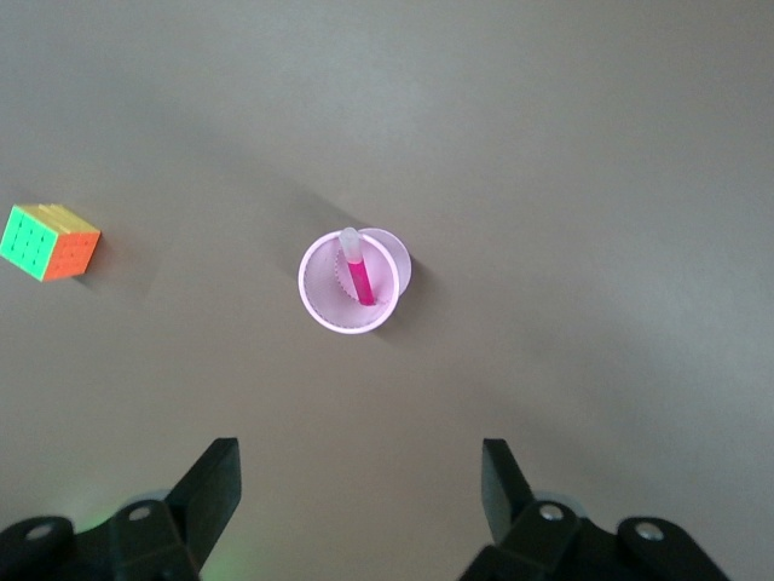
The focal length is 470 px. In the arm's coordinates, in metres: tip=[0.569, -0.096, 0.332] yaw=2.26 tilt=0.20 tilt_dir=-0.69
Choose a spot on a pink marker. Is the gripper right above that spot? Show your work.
Pink marker: at (351, 239)
Going straight down, the gripper lands at: (442, 313)
Offset right in the picture ≈ -0.064 m
Offset up in the picture ≈ 0.081 m
Picture right, in the arm's axes = (cos(yaw), sin(yaw)) = (cos(2.26), sin(2.26)) = (-0.636, 0.772)
Picture up, in the arm's axes = (-sin(yaw), cos(yaw)) = (-0.772, -0.636)
Move = offset right × picture right + offset up × picture up = -0.064 × (-0.636, 0.772) + 0.081 × (-0.772, -0.636) = (-0.022, -0.101) m
Target = tip + move = (0.569, -0.096) + (-0.022, -0.101) = (0.547, -0.197) m
Length of the move = √((-0.022)² + (-0.101)²) = 0.103 m
Lined up (within 0.02 m)? 0.103 ≥ 0.02, so no
